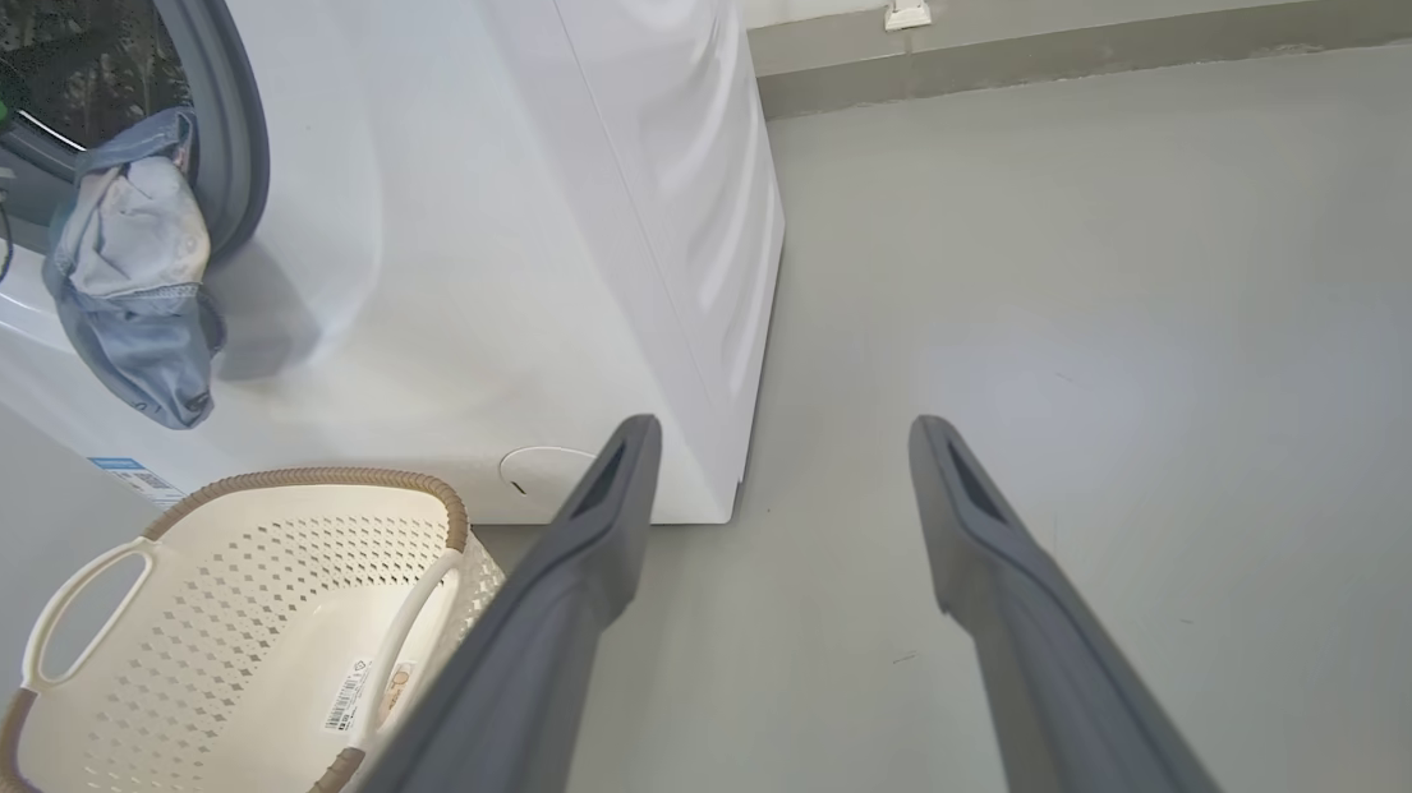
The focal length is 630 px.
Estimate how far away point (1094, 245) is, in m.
0.62
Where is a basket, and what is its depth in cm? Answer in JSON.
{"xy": [320, 580], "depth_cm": 49.4}
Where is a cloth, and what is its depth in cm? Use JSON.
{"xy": [127, 261], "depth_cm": 29.1}
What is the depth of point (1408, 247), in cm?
52.9
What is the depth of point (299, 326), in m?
0.37
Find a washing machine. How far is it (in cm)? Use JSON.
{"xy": [450, 41], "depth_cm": 22.5}
